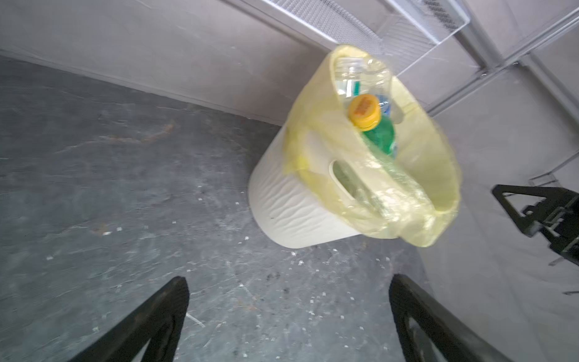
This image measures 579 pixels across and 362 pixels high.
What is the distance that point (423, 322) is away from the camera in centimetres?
7.5

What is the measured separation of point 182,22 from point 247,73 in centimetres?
14.9

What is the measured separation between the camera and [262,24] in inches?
15.15

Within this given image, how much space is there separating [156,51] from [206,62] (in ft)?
0.295

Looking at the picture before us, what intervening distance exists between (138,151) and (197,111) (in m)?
0.154

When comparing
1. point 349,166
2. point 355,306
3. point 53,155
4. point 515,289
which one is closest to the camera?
point 349,166

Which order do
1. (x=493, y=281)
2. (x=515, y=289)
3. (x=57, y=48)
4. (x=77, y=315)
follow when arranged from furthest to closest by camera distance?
1. (x=493, y=281)
2. (x=515, y=289)
3. (x=57, y=48)
4. (x=77, y=315)

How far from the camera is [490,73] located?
0.603 metres

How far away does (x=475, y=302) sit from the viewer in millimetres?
647

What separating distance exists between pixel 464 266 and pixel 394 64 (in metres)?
0.640

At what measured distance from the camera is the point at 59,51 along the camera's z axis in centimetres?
35.2

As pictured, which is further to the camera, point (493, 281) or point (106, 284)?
point (493, 281)

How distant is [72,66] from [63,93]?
61mm

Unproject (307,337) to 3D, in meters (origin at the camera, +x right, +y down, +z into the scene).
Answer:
(0.035, 0.278, 0.408)

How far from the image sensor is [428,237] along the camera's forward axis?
8.96 inches

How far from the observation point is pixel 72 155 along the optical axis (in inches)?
12.60

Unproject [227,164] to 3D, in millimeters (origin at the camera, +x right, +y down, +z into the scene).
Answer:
(-136, -36, 460)

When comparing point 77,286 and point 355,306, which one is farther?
point 355,306

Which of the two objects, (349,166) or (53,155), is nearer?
(349,166)

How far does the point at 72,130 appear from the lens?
13.04 inches

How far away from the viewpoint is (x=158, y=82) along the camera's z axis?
0.438 meters

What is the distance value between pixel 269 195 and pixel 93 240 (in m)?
0.256

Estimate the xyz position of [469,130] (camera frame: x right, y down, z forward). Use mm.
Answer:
(583, -156, 667)
